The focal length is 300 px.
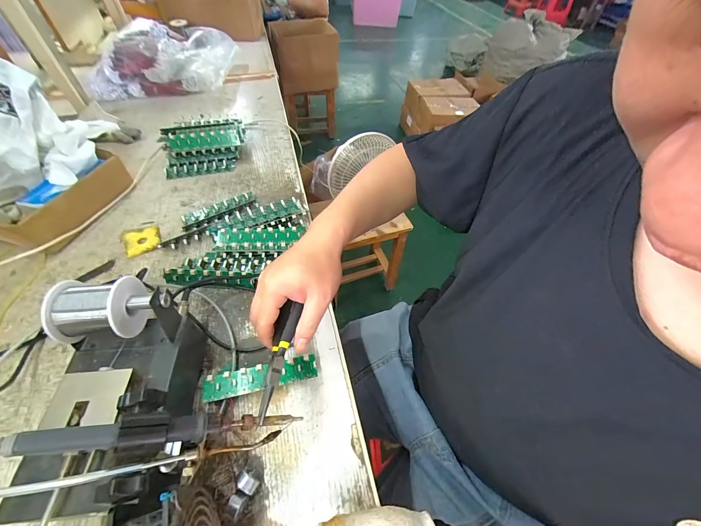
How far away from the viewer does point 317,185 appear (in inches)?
49.17

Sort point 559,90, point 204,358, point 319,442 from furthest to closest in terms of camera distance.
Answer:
1. point 204,358
2. point 319,442
3. point 559,90

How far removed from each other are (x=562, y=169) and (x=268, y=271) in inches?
10.86

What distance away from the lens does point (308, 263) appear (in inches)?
11.86

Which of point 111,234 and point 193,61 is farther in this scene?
point 193,61

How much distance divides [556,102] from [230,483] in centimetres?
46.9

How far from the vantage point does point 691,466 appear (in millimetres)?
177

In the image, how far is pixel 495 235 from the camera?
0.949ft

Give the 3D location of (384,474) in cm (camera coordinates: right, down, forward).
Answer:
(5.6, 34.1, 47.9)

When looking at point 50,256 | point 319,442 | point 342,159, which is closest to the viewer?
point 319,442

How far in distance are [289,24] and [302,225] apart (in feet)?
4.509

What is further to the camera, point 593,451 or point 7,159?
point 7,159

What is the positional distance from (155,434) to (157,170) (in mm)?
569

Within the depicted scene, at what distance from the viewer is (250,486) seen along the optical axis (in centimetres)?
29.5

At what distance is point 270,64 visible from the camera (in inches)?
37.46

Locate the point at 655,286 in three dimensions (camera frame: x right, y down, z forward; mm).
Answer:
(185, 14, 179)

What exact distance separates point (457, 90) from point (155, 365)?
196.3 centimetres

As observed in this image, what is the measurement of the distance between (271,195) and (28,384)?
0.435m

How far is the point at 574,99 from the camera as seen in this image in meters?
0.229

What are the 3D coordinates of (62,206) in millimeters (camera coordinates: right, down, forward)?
(-475, -94, 489)

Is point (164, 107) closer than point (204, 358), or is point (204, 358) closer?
point (204, 358)

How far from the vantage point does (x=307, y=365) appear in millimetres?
376

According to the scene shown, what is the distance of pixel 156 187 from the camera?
59.1 cm
